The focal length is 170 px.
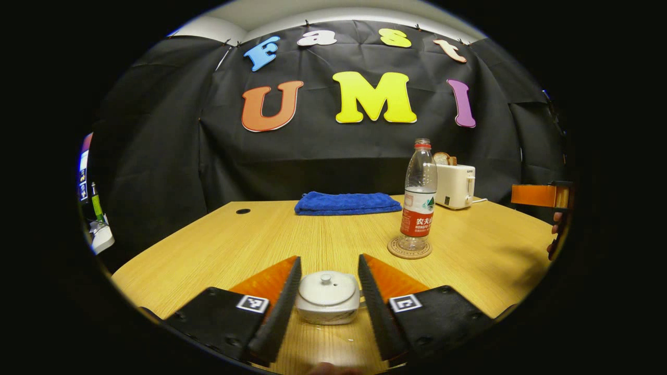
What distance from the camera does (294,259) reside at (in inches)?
5.41

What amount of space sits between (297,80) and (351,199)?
63.2cm

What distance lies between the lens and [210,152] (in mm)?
630

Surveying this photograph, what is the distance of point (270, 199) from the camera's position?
0.67m

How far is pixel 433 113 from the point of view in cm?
52.8

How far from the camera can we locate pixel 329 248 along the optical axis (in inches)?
11.42

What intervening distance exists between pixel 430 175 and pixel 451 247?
0.555 ft

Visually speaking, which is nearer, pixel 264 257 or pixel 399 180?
pixel 264 257

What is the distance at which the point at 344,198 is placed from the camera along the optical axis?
0.55 metres

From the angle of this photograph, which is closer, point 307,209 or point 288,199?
point 307,209

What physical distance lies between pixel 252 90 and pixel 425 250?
0.94 m

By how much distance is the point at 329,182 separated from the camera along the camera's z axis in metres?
0.64

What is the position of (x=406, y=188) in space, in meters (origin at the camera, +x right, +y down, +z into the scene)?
(0.122, -0.001, 0.254)

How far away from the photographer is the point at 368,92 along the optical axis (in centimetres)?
55.2

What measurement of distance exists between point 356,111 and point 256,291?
0.67 m

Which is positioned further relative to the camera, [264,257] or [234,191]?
[234,191]

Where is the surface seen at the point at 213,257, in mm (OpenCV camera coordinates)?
(-223, 143, 221)
